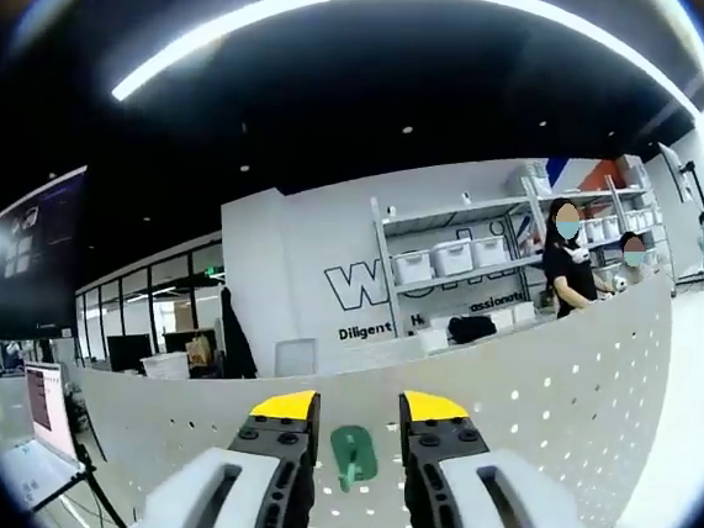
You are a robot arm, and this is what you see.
Query: Please identify which of point (226, 310) and point (360, 179) is nearest the camera.
Result: Point (226, 310), I think.
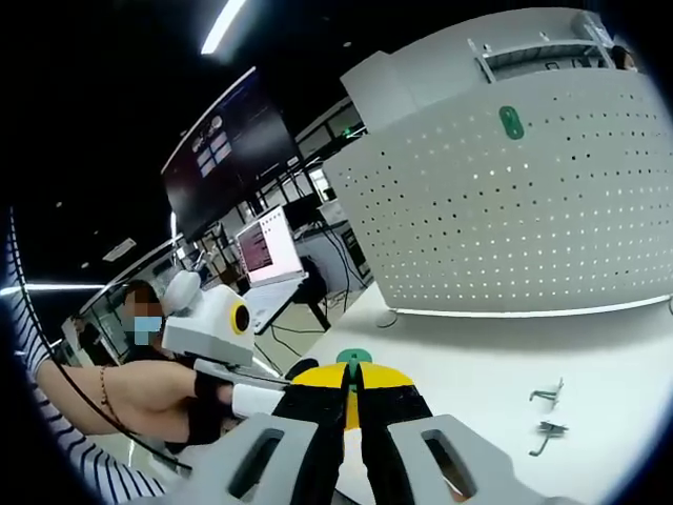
Query: Please identify which of point (331, 257) and point (304, 341) is nearest the camera.
Result: Point (304, 341), I think.
